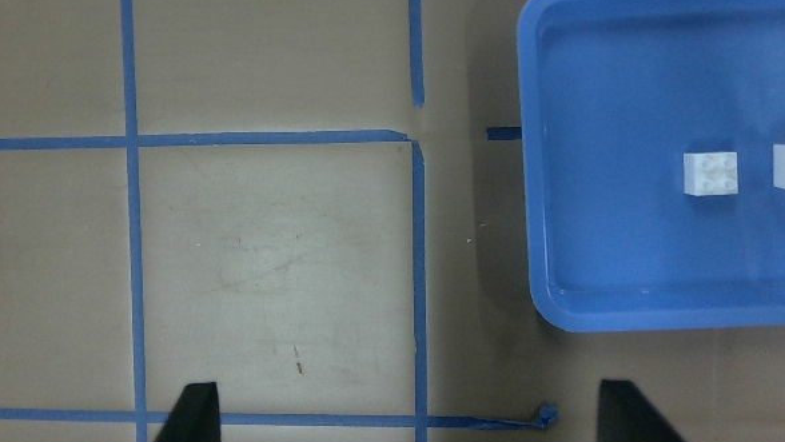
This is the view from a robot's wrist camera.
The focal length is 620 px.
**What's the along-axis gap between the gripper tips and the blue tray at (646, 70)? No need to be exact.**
35 cm

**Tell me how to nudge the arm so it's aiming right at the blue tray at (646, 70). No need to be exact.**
21 cm right, 10 cm up

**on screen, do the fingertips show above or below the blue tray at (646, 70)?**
below

